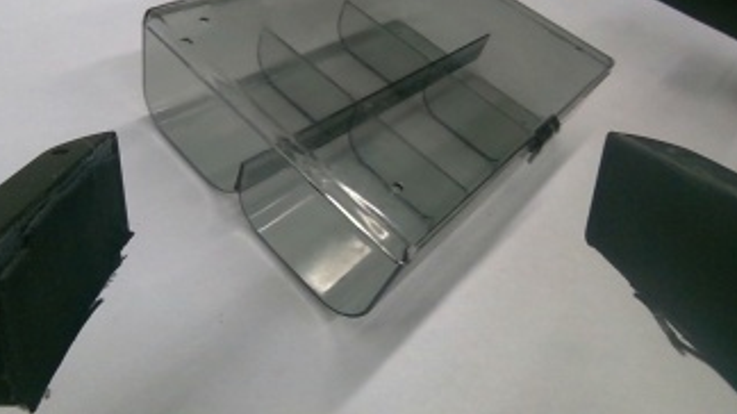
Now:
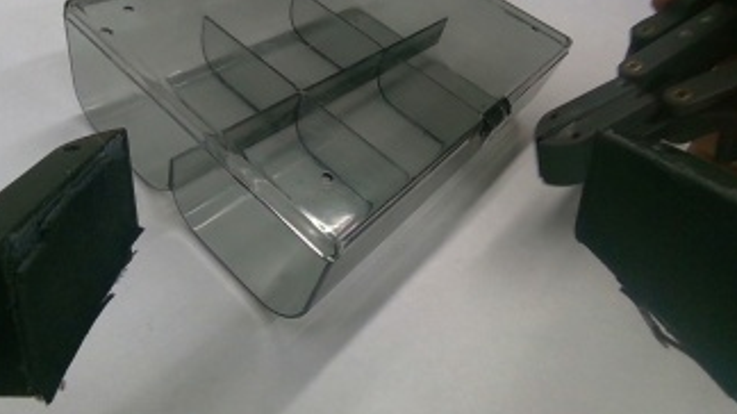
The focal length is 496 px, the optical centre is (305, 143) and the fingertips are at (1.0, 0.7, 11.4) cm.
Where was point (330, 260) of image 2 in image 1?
[401, 263]
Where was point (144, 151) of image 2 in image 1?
[209, 153]
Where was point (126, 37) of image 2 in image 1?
[202, 46]
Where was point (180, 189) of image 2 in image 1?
[246, 191]
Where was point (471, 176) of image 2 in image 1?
[514, 189]
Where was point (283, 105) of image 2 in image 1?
[339, 115]
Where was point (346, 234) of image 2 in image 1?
[417, 240]
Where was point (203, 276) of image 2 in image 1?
[265, 274]
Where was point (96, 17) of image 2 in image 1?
[175, 27]
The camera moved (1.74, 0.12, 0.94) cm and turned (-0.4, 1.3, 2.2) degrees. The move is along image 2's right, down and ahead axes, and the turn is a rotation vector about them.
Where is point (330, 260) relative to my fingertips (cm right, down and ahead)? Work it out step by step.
Match in image 1: (401, 263)
Lens distortion: small
With the camera's turn undone = (401, 263) rotated by (0.4, -1.3, -2.2) degrees = (394, 255)
Disparity in x = 394 − 330 = 64 px
Pixels from centre = 394 − 305 = 89 px
Depth = (focal length × move right − pixels from centre × move ahead) ÷ disparity = (496 × 1.74 − 89 × 0.94) ÷ 64 = (863.04 − 83.66) ÷ 64 = 779.38 ÷ 64 = 12.2 cm
Right of the camera = (x − centre x) × depth ÷ focal length = (330 − 305) × 12.2 ÷ 496 = 0.6 cm
Down from the camera = (y − centre y) × depth ÷ focal length = (260 − 143) × 12.2 ÷ 496 = 2.9 cm
Offset = (right, down, depth) − fingertips = (0.6, 2.9, 12.2) − (1.0, 0.7, 11.4) = (-0.4, 2.2, 0.8) cm
Between the fingers? no
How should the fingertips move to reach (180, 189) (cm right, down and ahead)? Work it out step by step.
Match in image 1: (246, 191)
Lens distortion: small
With the camera's turn undone = (246, 191) rotated by (0.4, -1.3, -2.2) degrees = (236, 190)
Disparity in x = 236 − 180 = 56 px
Pixels from centre = 236 − 305 = -69 px
Depth = (focal length × move right − pixels from centre × move ahead) ÷ disparity = (496 × 1.74 − (-69) × 0.94) ÷ 56 = (863.04 − (-64.86)) ÷ 56 = 927.9 ÷ 56 = 16.6 cm
Right of the camera = (x − centre x) × depth ÷ focal length = (180 − 305) × 16.6 ÷ 496 = -4.2 cm
Down from the camera = (y − centre y) × depth ÷ focal length = (189 − 143) × 16.6 ÷ 496 = 1.5 cm
Offset = (right, down, depth) − fingertips = (-4.2, 1.5, 16.6) − (1.0, 0.7, 11.4) = (-5.2, 0.8, 5.2) cm
Between the fingers? no
